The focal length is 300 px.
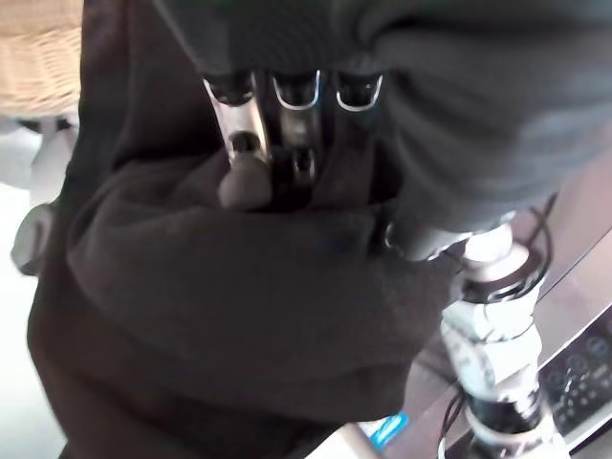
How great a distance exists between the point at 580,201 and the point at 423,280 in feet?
0.826

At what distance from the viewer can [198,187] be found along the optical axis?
118 millimetres

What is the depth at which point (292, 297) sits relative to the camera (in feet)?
0.345

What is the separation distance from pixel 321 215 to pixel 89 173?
120 mm

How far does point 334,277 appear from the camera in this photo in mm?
102

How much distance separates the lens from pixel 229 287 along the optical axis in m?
0.107

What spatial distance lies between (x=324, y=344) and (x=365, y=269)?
0.103ft

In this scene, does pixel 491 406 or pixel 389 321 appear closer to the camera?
pixel 389 321

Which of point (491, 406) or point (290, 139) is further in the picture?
point (491, 406)

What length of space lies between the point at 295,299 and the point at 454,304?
157mm

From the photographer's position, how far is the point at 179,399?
0.415ft

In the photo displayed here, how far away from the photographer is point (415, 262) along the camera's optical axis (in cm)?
10.4

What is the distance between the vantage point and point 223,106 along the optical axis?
0.099 meters

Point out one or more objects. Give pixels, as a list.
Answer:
- dark cloth (240, 288)

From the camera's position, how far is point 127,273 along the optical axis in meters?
0.109

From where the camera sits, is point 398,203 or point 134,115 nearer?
point 398,203

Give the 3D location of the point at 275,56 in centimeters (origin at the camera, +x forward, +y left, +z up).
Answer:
(6.5, 0.8, 4.1)

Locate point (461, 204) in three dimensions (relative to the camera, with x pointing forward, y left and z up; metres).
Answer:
(0.067, -0.033, 0.009)
